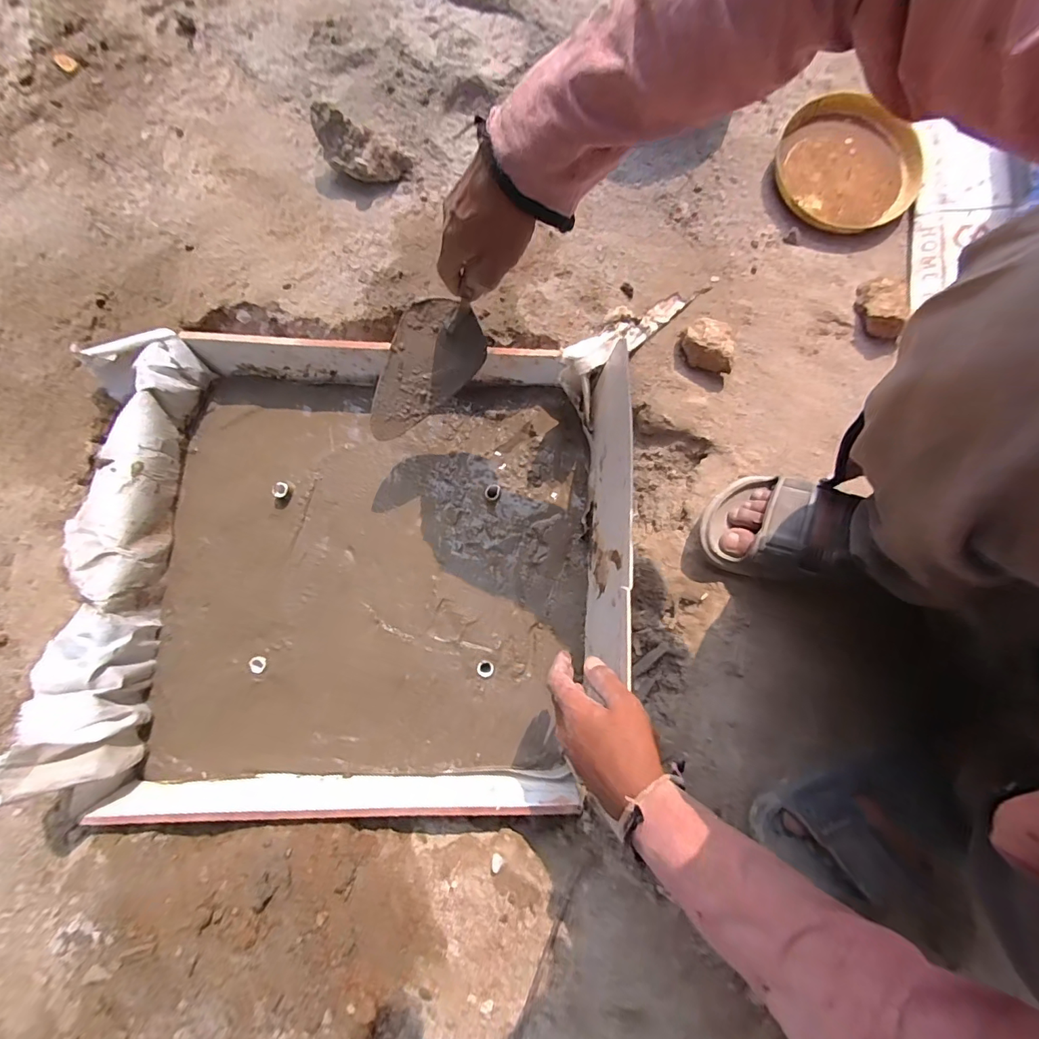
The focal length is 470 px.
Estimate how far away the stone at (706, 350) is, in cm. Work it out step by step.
Opposite edges: (706, 317), (707, 373)
Physical size ≈ 6.5 cm
Size in the image = √((707 − 706)² + (373 − 317)²) = 56 px
Distance from the camera = focal length × physical size / size in the image = 470 × 6.5 / 56 = 54.6 cm
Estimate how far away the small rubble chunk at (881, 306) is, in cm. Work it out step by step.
Opposite edges: (881, 278), (881, 342)
Physical size ≈ 7.7 cm
Size in the image = 342 − 278 = 64 px
Distance from the camera = focal length × physical size / size in the image = 470 × 7.7 / 64 = 56.5 cm
